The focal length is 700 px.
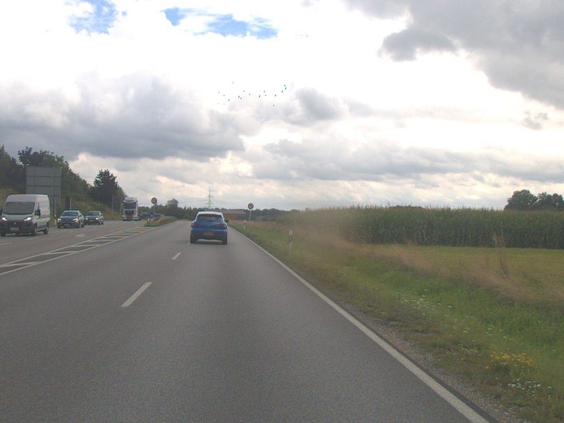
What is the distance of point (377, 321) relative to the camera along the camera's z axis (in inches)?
424

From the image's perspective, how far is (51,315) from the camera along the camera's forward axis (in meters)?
10.4

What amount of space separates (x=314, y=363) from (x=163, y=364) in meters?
1.57

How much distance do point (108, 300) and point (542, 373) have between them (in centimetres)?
747

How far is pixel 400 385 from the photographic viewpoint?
660 centimetres

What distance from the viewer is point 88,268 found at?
19.1 meters

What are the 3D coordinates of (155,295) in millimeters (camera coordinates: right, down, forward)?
(-2369, 1494, 13058)

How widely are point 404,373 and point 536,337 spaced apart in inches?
179

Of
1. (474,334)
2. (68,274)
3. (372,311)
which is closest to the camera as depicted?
(474,334)

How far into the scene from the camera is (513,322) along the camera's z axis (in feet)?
38.8

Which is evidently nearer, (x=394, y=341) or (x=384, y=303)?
(x=394, y=341)

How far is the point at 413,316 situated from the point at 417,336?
58.6 inches

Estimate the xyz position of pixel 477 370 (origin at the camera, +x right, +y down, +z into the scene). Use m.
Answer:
(1.98, 1.53, 7.25)

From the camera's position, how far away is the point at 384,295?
46.3 feet

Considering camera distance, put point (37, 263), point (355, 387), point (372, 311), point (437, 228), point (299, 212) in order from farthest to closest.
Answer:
point (299, 212) → point (437, 228) → point (37, 263) → point (372, 311) → point (355, 387)

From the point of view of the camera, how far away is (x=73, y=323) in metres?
9.58

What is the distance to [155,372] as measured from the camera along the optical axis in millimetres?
6757

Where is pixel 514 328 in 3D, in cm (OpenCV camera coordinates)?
(371, 178, 1147)

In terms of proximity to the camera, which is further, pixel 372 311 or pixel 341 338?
pixel 372 311

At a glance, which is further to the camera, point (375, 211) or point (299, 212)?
point (299, 212)

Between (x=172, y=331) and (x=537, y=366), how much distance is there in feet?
14.6

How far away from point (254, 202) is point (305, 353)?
67259 millimetres

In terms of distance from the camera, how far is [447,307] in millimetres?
13336
